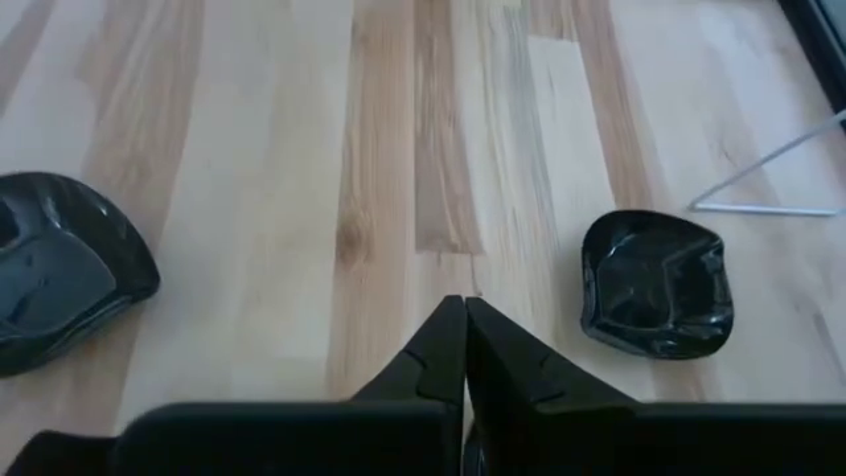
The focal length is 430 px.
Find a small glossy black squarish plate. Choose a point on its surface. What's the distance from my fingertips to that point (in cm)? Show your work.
Where the fingertips would meet: pixel (464, 313), depth ≈ 10.9 cm
Small glossy black squarish plate: pixel (658, 310), depth ≈ 22.6 cm
Ahead = object depth − fingertip depth = 22.6 − 10.9 = 11.7 cm
Right of the fingertips ≈ 11.4 cm
Down from the fingertips ≈ 1.8 cm
Distance = √(ahead² + right² + down²) = √(11.7² + 11.4² + 1.8²) = 16.4 cm
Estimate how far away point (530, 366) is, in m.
0.069
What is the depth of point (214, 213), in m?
0.213
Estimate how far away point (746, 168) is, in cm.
30.8
